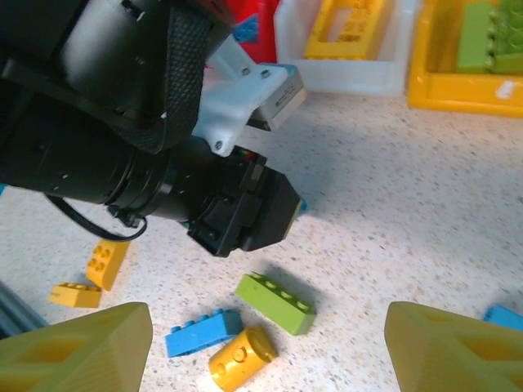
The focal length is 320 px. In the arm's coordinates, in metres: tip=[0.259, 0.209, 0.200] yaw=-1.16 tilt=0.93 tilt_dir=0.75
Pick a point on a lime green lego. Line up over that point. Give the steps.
Lime green lego: at (291, 314)
Where the gripper would land: (366, 327)
Error right in the image ≈ -0.051 m
Error up in the image ≈ 0.011 m
Image right, in the arm's axes = (cos(yaw), sin(yaw)) = (cos(-1.16), sin(-1.16)) = (0.399, -0.917)
Image up, in the arm's axes = (-sin(yaw), cos(yaw)) = (0.917, 0.399)
Move = error right × image right + error up × image up = -0.051 × (0.399, -0.917) + 0.011 × (0.917, 0.399) = (-0.010, 0.051) m
New position = tip + move = (0.259, 0.209) + (-0.010, 0.051) = (0.249, 0.260) m
Distance to move = √((-0.010)² + 0.051²) = 0.052 m
Lined up already (within 0.02 m)? 0.052 ≥ 0.02, so no
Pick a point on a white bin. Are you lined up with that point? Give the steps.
White bin: at (382, 77)
Where the gripper would land: (366, 327)
Error right in the image ≈ 0.046 m
Error up in the image ≈ 0.198 m
Image right, in the arm's axes = (cos(yaw), sin(yaw)) = (cos(-1.16), sin(-1.16)) = (0.399, -0.917)
Image up, in the arm's axes = (-sin(yaw), cos(yaw)) = (0.917, 0.399)
Move = error right × image right + error up × image up = 0.046 × (0.399, -0.917) + 0.198 × (0.917, 0.399) = (0.200, 0.037) m
New position = tip + move = (0.259, 0.209) + (0.200, 0.037) = (0.459, 0.246) m
Distance to move = √(0.200² + 0.037²) = 0.203 m
Lined up (within 0.02 m)? 0.203 ≥ 0.02, so no
